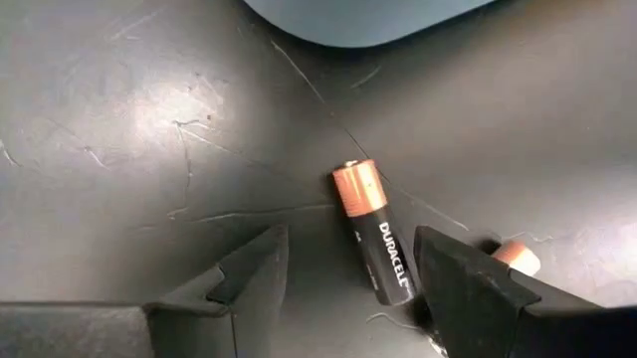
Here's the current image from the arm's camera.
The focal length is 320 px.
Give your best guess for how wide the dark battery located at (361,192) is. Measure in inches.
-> 0.5 inches
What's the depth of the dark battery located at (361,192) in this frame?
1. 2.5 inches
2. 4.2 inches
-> 2
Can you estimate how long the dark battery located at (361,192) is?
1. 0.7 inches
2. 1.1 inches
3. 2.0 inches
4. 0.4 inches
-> 3
